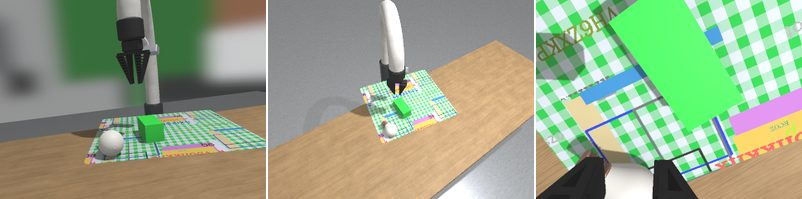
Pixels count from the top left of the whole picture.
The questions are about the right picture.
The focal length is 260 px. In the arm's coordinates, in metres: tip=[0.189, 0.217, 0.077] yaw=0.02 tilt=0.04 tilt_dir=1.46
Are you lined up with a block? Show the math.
Block: pixel (677, 55)
Spot straight below the gripper: (649, 64)
Offset right in the picture: about 0.021 m
Offset up in the picture: about 0.022 m
Picture right, in the arm's axes = (cos(yaw), sin(yaw)) = (cos(0.02), sin(0.02)) = (1.000, 0.020)
Picture up, in the arm's axes = (-sin(yaw), cos(yaw)) = (-0.020, 1.000)
Move = offset right * picture right + offset up * picture up = 0.021 * (1.000, 0.020) + 0.022 * (-0.020, 1.000) = (0.021, 0.022) m
New position = tip + move = (0.189, 0.217) + (0.021, 0.022) = (0.210, 0.239) m
Distance to move = sqrt(0.021^2 + 0.022^2) = 0.030 m
Lined up (within 0.02 m)? 0.030 >= 0.02, so no
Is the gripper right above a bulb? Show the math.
Bulb: pixel (626, 192)
Spot straight below the gripper: (649, 64)
Offset right in the picture: about -0.016 m
Offset up in the picture: about -0.105 m
Picture right, in the arm's axes = (cos(yaw), sin(yaw)) = (cos(0.02), sin(0.02)) = (1.000, 0.020)
Picture up, in the arm's axes = (-sin(yaw), cos(yaw)) = (-0.020, 1.000)
Move = offset right * picture right + offset up * picture up = -0.016 * (1.000, 0.020) + (-0.105) * (-0.020, 1.000) = (-0.014, -0.105) m
New position = tip + move = (0.189, 0.217) + (-0.014, -0.105) = (0.175, 0.112) m
Distance to move = sqrt((-0.014)^2 + (-0.105)^2) = 0.106 m
Lined up (within 0.02 m)? 0.106 >= 0.02, so no
